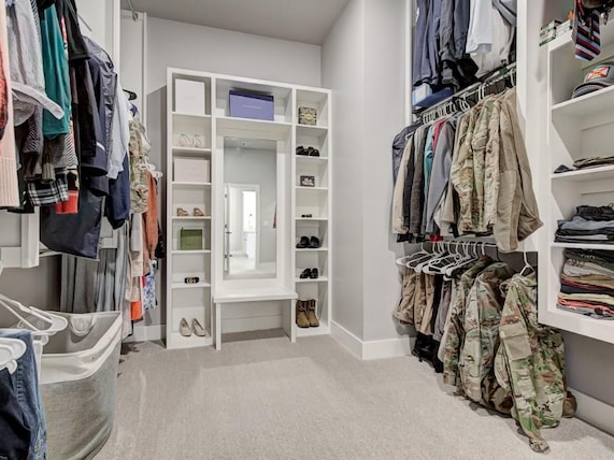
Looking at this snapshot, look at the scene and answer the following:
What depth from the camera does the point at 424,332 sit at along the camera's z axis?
2.40m

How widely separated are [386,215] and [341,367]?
1223 mm

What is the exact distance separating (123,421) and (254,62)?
316cm

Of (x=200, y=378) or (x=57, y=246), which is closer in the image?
(x=57, y=246)

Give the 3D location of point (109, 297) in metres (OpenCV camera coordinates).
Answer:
(-1.27, 0.43, 2.08)

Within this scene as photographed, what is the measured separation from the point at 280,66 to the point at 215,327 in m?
2.63

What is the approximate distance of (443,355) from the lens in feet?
6.90

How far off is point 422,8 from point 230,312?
303cm

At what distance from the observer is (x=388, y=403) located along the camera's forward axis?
1.94 metres

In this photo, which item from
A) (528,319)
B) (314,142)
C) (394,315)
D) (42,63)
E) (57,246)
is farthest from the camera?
(314,142)

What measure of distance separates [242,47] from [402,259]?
256 centimetres

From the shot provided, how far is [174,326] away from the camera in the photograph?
3053 mm

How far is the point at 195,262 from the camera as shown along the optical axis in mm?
3109

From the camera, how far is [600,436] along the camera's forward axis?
1.67 m

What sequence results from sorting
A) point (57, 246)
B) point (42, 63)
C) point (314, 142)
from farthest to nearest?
point (314, 142), point (57, 246), point (42, 63)

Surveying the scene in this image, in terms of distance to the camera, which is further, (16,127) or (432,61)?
(432,61)

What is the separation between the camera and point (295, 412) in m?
1.83

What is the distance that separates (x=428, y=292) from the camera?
243 centimetres

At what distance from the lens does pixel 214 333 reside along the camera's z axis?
9.41ft

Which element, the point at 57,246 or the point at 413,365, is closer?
the point at 57,246

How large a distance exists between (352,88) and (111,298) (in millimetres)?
2440

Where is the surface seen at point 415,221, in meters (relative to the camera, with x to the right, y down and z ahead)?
(0.76, -0.06, 2.35)

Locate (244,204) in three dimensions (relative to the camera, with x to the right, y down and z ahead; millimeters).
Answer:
(-613, -248, 3230)
